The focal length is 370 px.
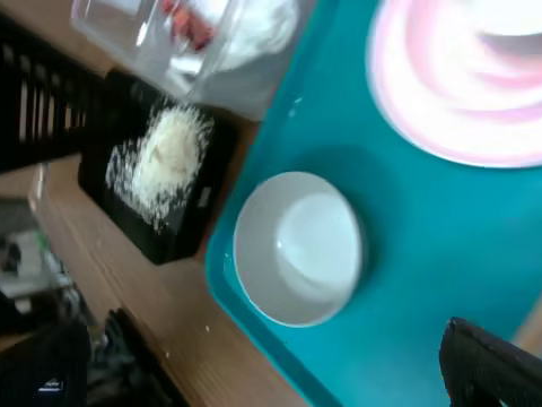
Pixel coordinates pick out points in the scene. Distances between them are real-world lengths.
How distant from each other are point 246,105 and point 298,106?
64 mm

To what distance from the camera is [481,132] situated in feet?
0.79

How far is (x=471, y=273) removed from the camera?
25.0cm

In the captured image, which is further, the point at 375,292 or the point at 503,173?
the point at 375,292

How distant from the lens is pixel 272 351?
0.34 meters

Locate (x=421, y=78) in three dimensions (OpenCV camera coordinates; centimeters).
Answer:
(11.1, -9.2, 27.0)

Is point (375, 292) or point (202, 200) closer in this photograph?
point (375, 292)

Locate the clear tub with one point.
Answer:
(132, 27)

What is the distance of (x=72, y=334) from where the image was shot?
0.283 feet

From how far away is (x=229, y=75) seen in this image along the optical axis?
0.40 meters

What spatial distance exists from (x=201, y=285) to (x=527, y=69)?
35.5 cm

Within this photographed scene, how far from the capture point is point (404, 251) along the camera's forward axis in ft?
0.91

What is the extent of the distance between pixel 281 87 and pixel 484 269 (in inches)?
9.01

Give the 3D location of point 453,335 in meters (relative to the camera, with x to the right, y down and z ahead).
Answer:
(0.045, 0.032, 0.091)

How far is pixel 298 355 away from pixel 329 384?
0.118 feet

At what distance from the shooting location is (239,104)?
39.2 centimetres

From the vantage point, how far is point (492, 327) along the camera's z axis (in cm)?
23.9

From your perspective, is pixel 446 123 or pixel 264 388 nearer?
pixel 446 123
